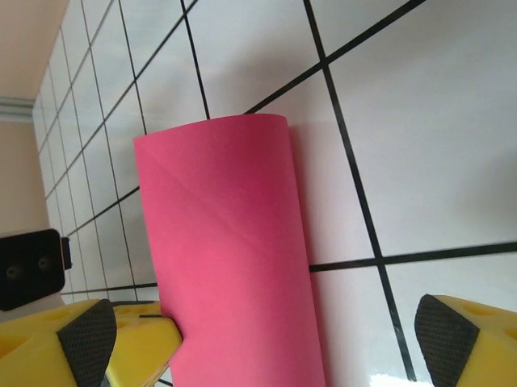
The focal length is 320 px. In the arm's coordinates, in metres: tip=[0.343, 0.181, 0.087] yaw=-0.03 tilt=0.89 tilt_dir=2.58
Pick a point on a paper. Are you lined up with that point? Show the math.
Paper: at (226, 251)
Going straight down, the gripper lands at: (385, 263)
Error right in the picture ~ -0.053 m
Error up in the picture ~ 0.005 m
Picture right, in the arm's axes = (cos(yaw), sin(yaw)) = (cos(-0.03), sin(-0.03)) = (1.000, -0.030)
Picture up, in the arm's axes = (-sin(yaw), cos(yaw)) = (0.030, 1.000)
Move = error right * picture right + error up * picture up = -0.053 * (1.000, -0.030) + 0.005 * (0.030, 1.000) = (-0.053, 0.007) m
Target = tip + move = (0.343, 0.181) + (-0.053, 0.007) = (0.290, 0.188) m
Length of the move = sqrt((-0.053)**2 + 0.007**2) = 0.053 m
Lined up (within 0.02 m)? 0.053 >= 0.02, so no
